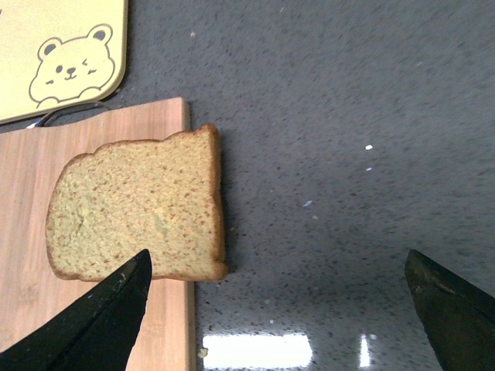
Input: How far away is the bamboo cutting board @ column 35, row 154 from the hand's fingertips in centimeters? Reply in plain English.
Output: I'd put it at 29.2 centimetres.
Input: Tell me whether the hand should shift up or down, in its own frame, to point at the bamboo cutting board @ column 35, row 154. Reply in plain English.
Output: It's down.
